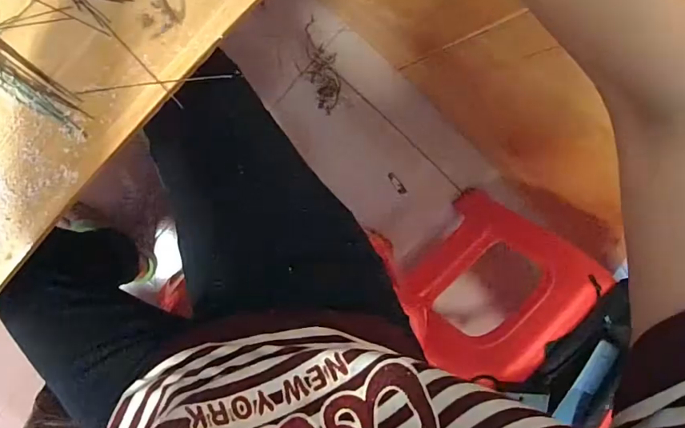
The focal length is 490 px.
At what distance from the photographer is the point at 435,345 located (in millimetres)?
669

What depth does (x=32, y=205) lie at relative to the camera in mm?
268

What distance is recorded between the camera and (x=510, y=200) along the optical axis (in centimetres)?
103.1

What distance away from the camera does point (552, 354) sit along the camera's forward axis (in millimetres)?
631

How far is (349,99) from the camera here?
1020 mm

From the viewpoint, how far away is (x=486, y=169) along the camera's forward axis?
104.8cm

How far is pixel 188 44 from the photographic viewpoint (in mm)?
273

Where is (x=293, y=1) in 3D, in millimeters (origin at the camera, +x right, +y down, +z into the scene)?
(-92, -446, 964)

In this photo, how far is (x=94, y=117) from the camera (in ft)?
0.877

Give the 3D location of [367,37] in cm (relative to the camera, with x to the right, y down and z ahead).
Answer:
(6.0, -36.1, 97.7)

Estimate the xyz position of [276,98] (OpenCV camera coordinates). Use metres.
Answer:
(-0.139, -0.249, 1.033)

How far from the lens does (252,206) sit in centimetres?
49.7
